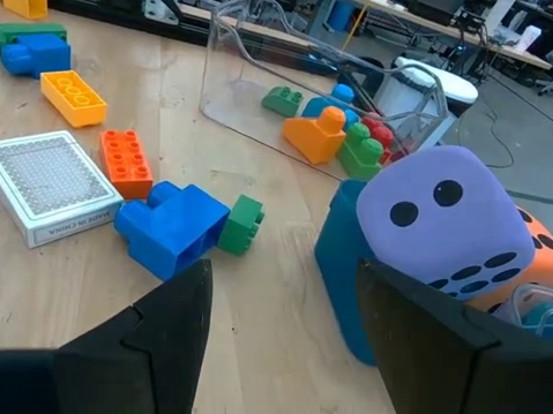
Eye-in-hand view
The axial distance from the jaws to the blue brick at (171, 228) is thirteen centimetres.
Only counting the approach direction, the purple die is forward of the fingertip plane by nine centimetres.
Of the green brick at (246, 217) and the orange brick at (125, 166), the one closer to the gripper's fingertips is the green brick.
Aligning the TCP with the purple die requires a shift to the right.
